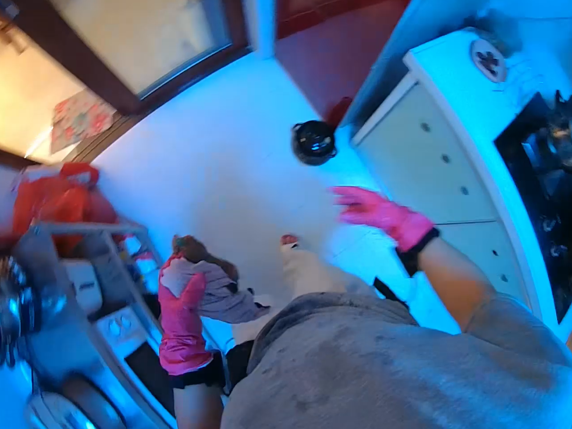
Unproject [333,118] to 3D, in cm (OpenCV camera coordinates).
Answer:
(21.5, -43.4, 117.4)

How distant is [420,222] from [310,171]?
88.7 centimetres

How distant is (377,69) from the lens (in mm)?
730

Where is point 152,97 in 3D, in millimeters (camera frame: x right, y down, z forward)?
(-933, -795, 1605)

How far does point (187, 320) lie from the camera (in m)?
0.369

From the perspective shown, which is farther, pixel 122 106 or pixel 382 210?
pixel 122 106

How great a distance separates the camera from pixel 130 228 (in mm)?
1150

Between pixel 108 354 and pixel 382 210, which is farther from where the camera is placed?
pixel 108 354

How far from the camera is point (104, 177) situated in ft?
3.969

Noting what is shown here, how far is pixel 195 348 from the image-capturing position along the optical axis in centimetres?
37.9

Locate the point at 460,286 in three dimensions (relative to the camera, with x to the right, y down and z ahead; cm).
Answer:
(26.7, 11.6, 34.9)

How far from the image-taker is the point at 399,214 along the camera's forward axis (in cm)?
44.7

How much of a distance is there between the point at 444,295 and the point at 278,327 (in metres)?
0.286

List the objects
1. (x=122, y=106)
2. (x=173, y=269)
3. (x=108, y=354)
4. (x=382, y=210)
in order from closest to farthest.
(x=173, y=269) → (x=382, y=210) → (x=108, y=354) → (x=122, y=106)

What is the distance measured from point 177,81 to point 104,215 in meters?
1.022

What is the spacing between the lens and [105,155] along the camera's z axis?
1.225 metres

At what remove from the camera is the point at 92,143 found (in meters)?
1.248

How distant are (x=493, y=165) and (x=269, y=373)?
2.269 feet

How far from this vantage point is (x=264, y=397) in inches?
8.78

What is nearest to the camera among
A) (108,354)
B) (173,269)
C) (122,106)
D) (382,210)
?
(173,269)

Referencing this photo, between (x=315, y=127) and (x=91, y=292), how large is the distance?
1.153 meters

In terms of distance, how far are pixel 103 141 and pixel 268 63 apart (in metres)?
1.011

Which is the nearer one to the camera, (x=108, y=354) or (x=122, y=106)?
(x=108, y=354)
